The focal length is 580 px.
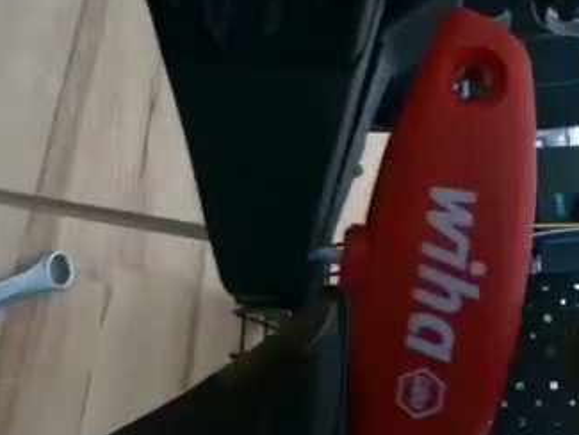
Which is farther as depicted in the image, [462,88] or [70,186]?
[70,186]

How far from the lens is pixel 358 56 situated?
85mm

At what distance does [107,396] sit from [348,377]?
26.7cm

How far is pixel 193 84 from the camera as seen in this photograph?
88 mm

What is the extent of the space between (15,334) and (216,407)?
24.4 cm

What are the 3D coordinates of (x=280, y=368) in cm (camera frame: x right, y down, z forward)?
(-0.1, 2.0, 7.7)

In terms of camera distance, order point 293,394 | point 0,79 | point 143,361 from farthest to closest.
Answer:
1. point 143,361
2. point 0,79
3. point 293,394

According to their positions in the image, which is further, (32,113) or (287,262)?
(32,113)

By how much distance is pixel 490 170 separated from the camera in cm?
8.6

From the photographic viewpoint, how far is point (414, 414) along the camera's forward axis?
91mm

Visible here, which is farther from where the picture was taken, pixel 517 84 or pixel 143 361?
pixel 143 361

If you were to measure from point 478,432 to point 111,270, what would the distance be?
28.4 centimetres

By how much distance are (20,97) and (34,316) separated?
103 mm

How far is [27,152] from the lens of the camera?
300 millimetres

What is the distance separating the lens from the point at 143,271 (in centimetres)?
36.9

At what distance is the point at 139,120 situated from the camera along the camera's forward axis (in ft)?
1.249

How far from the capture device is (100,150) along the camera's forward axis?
0.347 metres

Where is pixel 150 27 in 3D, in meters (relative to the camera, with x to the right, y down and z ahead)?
(-0.087, -0.122, 0.399)

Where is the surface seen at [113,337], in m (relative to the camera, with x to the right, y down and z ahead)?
(-0.094, 0.067, 0.339)

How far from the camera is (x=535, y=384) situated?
410 mm

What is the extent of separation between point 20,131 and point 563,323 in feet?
1.229

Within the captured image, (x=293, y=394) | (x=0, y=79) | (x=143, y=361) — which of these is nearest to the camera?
(x=293, y=394)

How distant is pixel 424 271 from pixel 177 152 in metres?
0.343
